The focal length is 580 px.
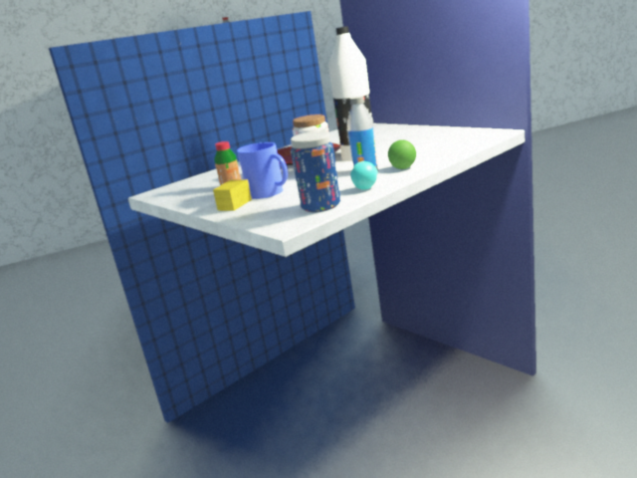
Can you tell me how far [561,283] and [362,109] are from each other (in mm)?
1361

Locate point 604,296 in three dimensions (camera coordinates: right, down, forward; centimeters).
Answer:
(104.9, 21.0, 207.8)

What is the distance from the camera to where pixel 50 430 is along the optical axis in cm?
188.3

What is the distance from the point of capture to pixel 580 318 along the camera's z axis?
6.468ft

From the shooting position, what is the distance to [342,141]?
1.425 meters

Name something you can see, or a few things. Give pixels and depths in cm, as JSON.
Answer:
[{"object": "mug", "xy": [262, 169], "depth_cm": 122.7}, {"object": "ball", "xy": [402, 154], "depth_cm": 125.5}, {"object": "jar", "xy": [316, 171], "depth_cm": 107.2}, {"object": "bottle", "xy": [361, 133], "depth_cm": 126.4}]

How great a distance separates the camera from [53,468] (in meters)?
1.710

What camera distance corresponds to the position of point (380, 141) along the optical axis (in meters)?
1.588

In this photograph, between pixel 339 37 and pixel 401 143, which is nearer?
pixel 401 143

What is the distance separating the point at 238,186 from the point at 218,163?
154mm

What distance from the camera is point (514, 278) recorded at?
5.411ft

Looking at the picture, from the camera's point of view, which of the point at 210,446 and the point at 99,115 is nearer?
the point at 99,115

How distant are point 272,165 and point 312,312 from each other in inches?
39.66

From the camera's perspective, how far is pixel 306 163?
1.069 m

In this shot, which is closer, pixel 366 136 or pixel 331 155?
pixel 331 155

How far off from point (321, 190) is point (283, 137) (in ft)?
2.881

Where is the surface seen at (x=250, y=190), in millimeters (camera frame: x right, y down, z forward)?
(-145, -103, 1252)

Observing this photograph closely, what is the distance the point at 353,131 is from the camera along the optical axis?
1.268 meters
